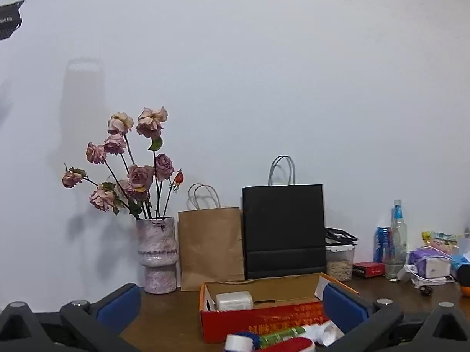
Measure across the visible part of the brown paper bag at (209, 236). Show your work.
Real span ≈ 21.0 cm
Edges: (178, 238), (241, 234)
Span in the image = sqrt((241 - 178)^2 + (238 - 234)^2) = 63 px
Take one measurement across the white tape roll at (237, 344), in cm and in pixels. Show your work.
Real span ≈ 4.6 cm
Edges: (225, 342), (253, 346)
Span in the image = sqrt((253 - 225)^2 + (346 - 342)^2) = 28 px
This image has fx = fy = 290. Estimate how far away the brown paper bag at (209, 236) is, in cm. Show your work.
Depth = focal length * real span / span in the image = 290 * 21.0 / 63 = 96.7 cm
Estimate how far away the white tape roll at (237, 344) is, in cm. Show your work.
Depth = focal length * real span / span in the image = 290 * 4.6 / 28 = 47.6 cm
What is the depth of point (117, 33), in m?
0.959
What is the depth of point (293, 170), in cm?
99.1
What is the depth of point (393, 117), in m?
0.995
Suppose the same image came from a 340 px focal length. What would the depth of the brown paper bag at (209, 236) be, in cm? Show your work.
Depth = focal length * real span / span in the image = 340 * 21.0 / 63 = 113.3 cm
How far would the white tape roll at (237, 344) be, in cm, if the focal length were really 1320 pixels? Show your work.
Depth = focal length * real span / span in the image = 1320 * 4.6 / 28 = 216.9 cm
